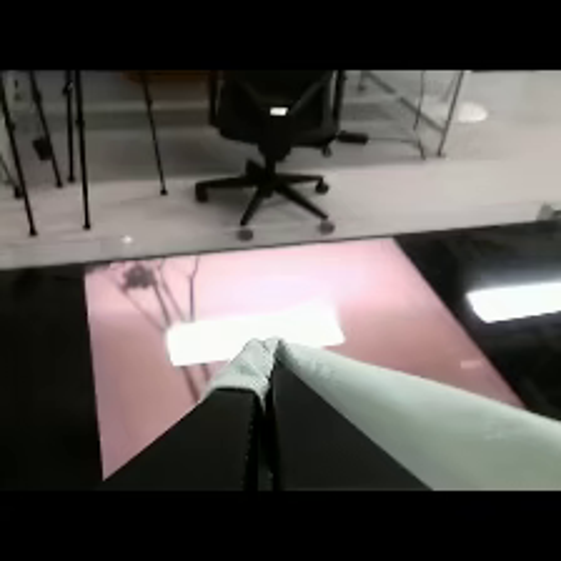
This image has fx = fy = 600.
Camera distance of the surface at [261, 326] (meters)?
0.968
